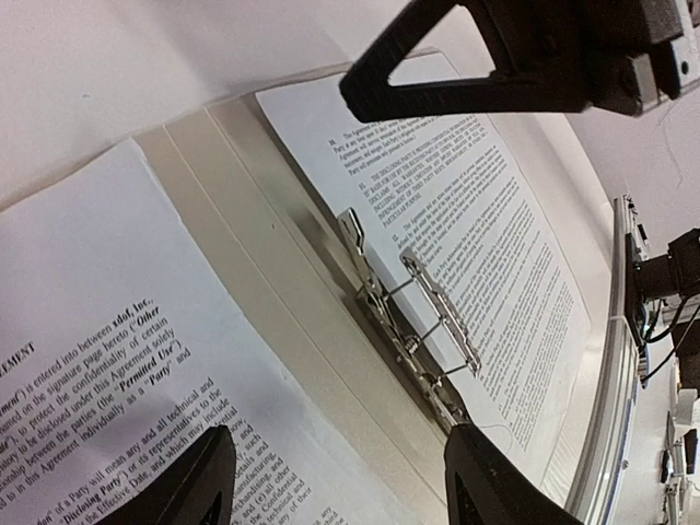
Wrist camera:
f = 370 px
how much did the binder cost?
can't tell from a photo
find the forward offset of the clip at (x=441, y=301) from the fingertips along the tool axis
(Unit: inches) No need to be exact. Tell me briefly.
It's 4 in.
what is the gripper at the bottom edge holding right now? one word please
nothing
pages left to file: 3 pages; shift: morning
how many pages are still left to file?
there are 3 pages left to file.
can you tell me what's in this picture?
an open binder with a metal clip mechanism and printed agreement pages lies on a pale surface, with black robot parts around the edges.
